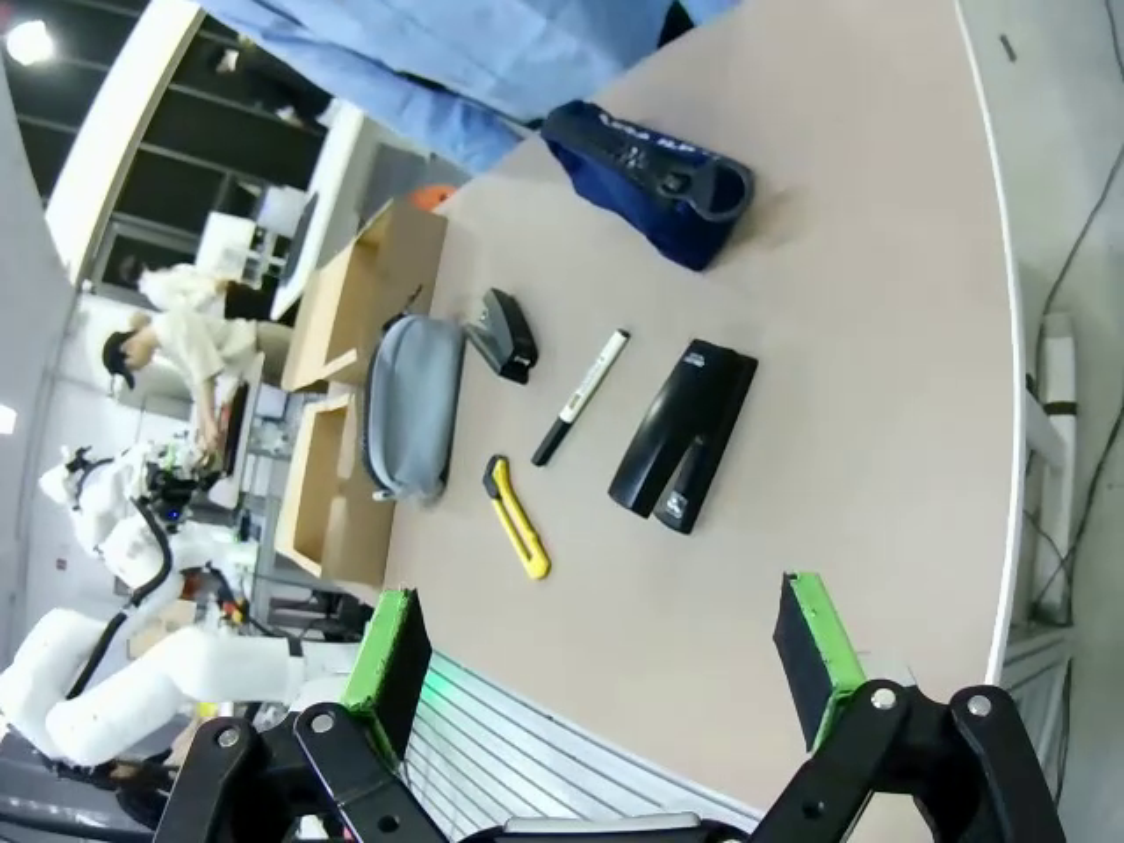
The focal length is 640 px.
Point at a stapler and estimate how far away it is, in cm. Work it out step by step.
Pixel: (501, 338)
Endpoints: (483, 355), (526, 321)
Span in the image = √((526 - 483)² + (355 - 321)²) = 55 px
Real span ≈ 5.4 cm
Distance = focal length · real span / span in the image = 640 · 5.4 / 55 = 62.8 cm
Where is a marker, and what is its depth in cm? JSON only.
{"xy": [619, 341], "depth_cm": 49.8}
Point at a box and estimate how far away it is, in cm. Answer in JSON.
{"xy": [404, 229], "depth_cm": 84.4}
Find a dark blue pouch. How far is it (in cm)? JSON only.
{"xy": [685, 194], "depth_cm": 37.2}
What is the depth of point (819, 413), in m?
0.345
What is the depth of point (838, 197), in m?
0.355
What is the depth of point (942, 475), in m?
0.278
